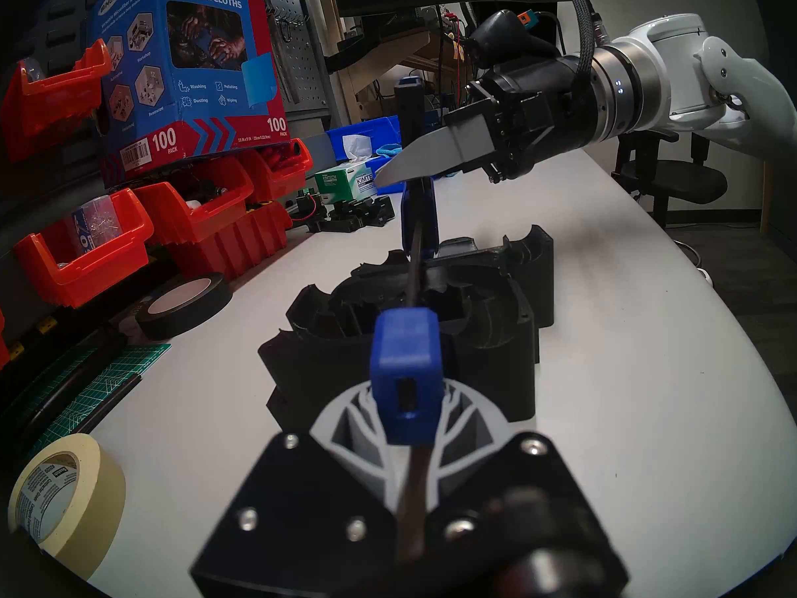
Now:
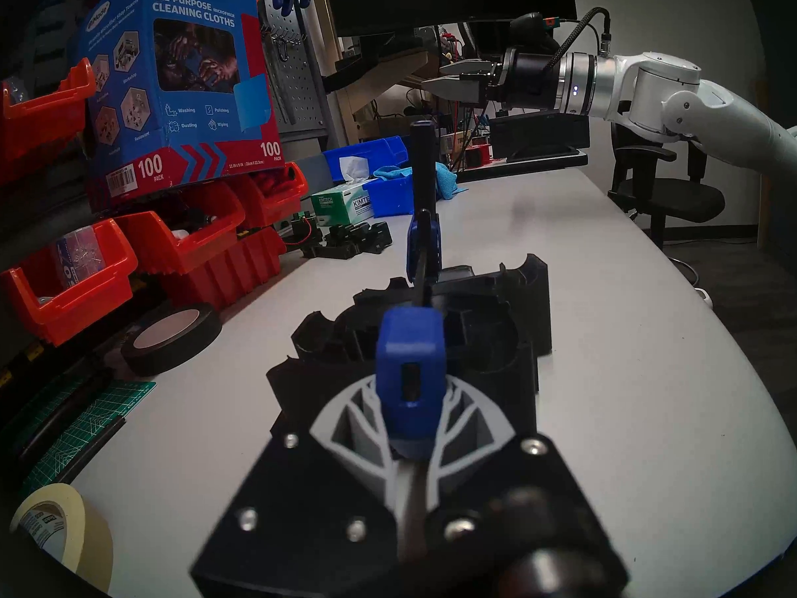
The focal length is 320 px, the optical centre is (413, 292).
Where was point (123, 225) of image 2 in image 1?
[139, 195]
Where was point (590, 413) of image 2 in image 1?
[575, 353]
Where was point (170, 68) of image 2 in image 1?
[182, 47]
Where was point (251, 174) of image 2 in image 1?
[259, 149]
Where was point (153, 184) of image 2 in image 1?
[167, 156]
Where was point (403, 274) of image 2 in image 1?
[400, 247]
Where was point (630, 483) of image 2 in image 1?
[611, 411]
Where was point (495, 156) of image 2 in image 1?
hidden
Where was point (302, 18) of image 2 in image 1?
[304, 0]
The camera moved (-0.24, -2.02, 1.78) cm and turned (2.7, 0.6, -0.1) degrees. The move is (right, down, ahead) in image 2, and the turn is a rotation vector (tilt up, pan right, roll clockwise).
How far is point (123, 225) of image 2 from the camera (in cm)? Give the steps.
In image 1: (139, 195)
Lens distortion: too large to triangulate
Depth ≈ 28.5 cm
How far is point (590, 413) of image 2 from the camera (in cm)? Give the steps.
In image 1: (575, 353)
Lens distortion: too large to triangulate
Depth ≈ 16.1 cm
